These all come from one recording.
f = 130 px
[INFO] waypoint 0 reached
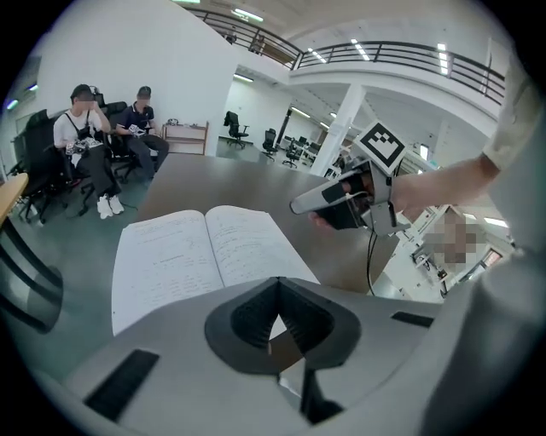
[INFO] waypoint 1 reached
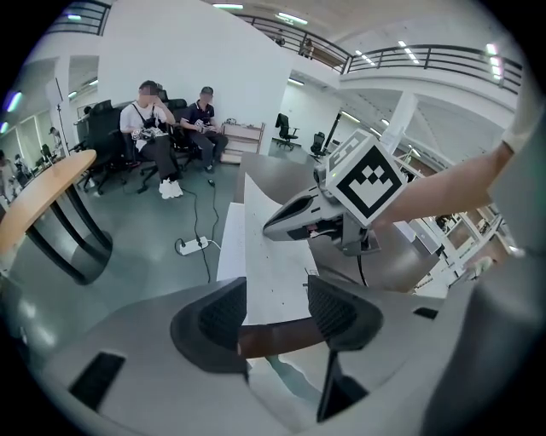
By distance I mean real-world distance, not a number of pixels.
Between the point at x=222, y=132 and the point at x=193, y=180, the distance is 1077 millimetres.
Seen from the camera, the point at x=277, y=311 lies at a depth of 174 millimetres.
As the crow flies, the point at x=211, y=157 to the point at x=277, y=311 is 2098 millimetres.
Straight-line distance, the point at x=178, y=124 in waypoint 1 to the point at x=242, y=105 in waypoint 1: 1173 millimetres.
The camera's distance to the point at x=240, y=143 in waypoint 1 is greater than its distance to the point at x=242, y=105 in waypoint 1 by 428 millimetres.
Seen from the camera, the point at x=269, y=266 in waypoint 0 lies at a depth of 239 millimetres.
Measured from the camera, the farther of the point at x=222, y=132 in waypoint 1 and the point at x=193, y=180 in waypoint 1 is the point at x=222, y=132 in waypoint 1.
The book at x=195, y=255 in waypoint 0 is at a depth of 201 millimetres.
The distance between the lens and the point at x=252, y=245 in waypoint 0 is 262 millimetres.
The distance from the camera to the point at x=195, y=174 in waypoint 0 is 424 millimetres.
